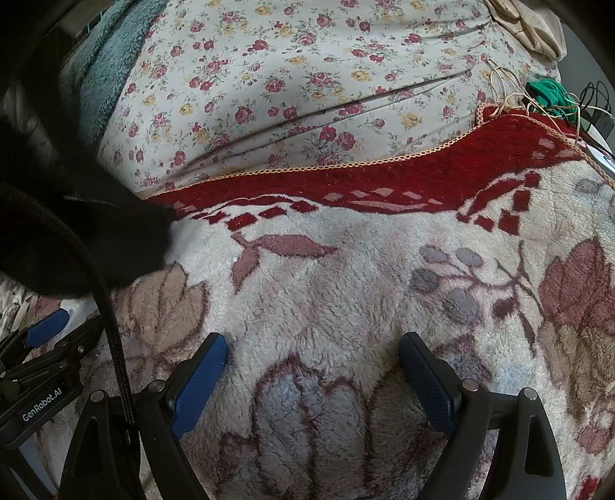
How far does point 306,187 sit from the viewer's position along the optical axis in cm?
25.1

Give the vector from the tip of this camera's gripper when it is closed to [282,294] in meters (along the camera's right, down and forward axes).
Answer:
(-0.017, -0.024, 0.003)

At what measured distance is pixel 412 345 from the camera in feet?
0.309

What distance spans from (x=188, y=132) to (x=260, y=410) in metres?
0.361

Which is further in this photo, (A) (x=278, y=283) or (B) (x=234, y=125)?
(B) (x=234, y=125)

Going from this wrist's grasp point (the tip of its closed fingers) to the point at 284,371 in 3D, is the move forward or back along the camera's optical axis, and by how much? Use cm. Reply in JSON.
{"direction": "back", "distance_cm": 2.7}

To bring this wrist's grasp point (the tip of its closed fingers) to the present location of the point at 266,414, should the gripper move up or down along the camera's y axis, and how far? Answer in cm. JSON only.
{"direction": "down", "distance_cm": 2.5}

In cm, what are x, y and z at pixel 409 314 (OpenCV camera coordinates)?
(5.4, 2.3, 12.1)

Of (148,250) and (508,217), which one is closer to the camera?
(148,250)

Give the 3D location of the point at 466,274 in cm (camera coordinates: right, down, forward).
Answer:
(10.9, 0.2, 13.9)

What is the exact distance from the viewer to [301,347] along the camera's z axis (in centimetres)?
11.1

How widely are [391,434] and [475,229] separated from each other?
0.201 meters

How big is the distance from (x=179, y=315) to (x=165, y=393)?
2.79 inches

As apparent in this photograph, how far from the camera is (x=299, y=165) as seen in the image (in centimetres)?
30.0

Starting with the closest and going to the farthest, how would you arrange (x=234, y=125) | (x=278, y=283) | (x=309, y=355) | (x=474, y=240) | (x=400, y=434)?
(x=400, y=434) → (x=309, y=355) → (x=278, y=283) → (x=474, y=240) → (x=234, y=125)

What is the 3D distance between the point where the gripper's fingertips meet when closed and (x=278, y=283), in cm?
3.7

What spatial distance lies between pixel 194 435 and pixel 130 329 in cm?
8.1

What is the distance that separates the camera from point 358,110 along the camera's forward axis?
253 millimetres

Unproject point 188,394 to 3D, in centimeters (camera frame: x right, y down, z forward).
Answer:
(-4.3, 4.3, 6.8)

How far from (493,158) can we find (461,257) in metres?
0.167

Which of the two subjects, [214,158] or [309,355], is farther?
[214,158]

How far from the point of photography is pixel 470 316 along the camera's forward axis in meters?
0.115

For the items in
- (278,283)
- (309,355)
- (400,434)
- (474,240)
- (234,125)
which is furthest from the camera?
(234,125)

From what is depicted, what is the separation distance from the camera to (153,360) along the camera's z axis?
0.103 metres

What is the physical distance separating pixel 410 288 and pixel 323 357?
2.62 inches

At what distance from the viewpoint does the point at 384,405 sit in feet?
0.290

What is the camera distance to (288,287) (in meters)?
0.135
